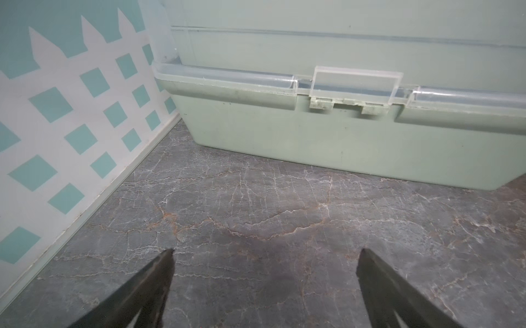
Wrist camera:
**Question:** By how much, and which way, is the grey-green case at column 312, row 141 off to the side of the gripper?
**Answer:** Right 2.2 in

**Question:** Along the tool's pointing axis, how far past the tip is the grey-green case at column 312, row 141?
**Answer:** Approximately 5.5 in

